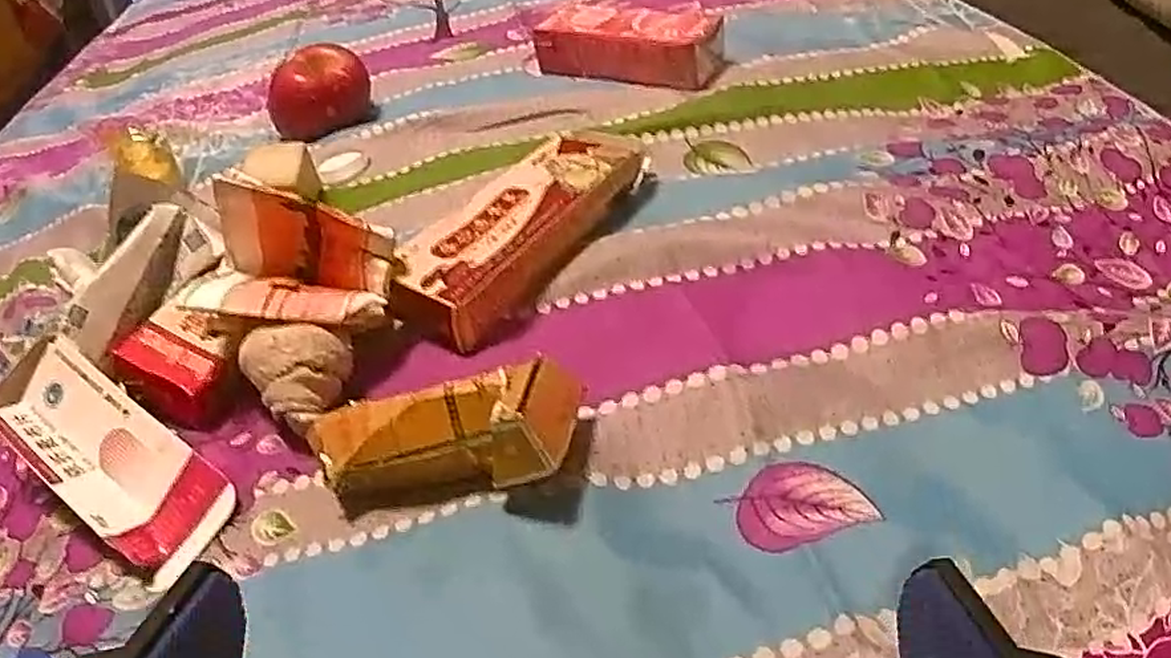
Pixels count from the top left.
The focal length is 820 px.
To centre the grey-beige crumpled wad in a zoomed-in view, which direction should the view window pan, left or right?
A. right B. left

B

Under the rule 'ignore the red apple unless it is the nearer of it and the grey-beige crumpled wad to the lens', is the red apple ignored?
A. no B. yes

B

With focus locked on the grey-beige crumpled wad, does the red apple sit behind the focus or in front of the focus?
A. in front of the focus B. behind the focus

B

